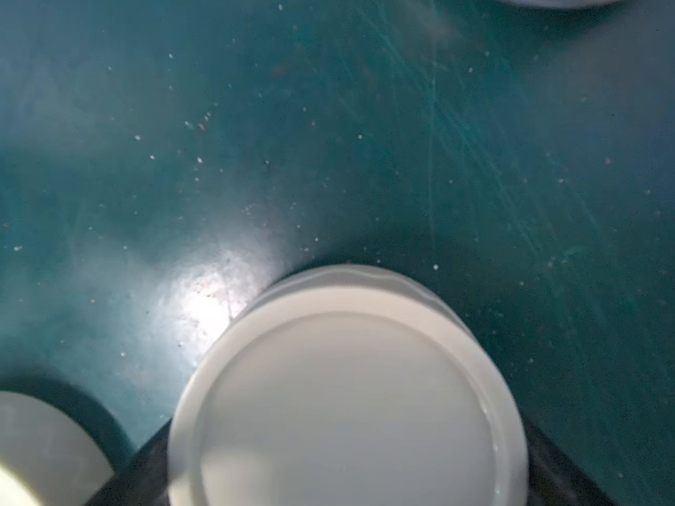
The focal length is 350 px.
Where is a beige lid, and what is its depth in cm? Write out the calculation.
Location: (348, 420)
Edge pixels: (176, 413), (519, 413)
Size in pixels = 519 − 176 = 343 px
True size ≈ 7.1 cm
Depth = focal length × true size ÷ size in pixels = 350 × 7.1 ÷ 343 = 7.2 cm
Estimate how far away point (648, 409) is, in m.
0.091
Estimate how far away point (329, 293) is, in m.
0.071
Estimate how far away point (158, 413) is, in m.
0.109
